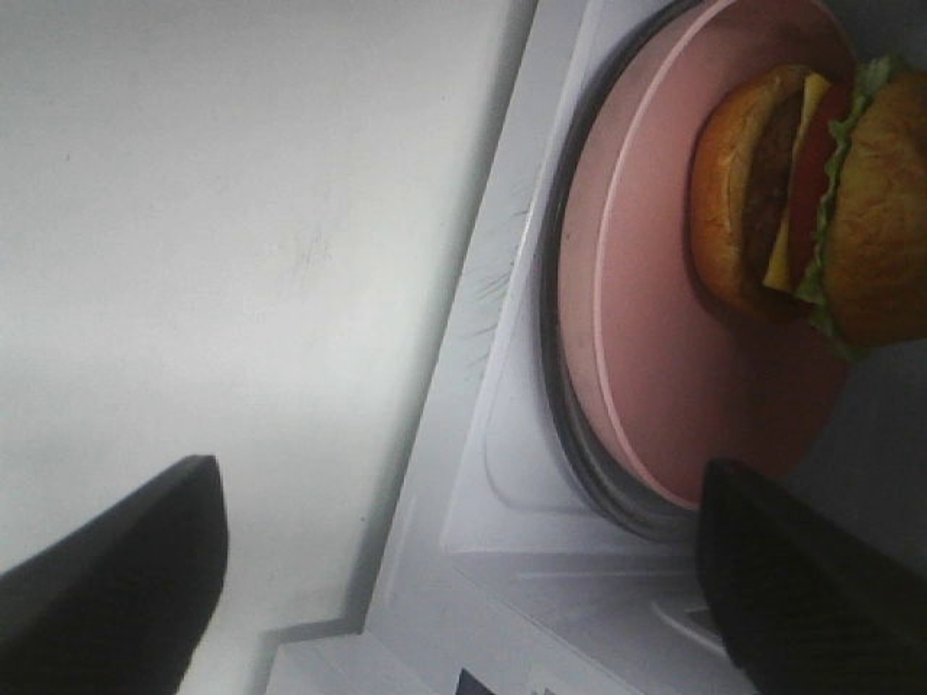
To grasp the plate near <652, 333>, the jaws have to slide right.
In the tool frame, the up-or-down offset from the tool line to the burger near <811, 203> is 0.020 metres up.
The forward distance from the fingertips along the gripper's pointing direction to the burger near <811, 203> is 0.147 metres.
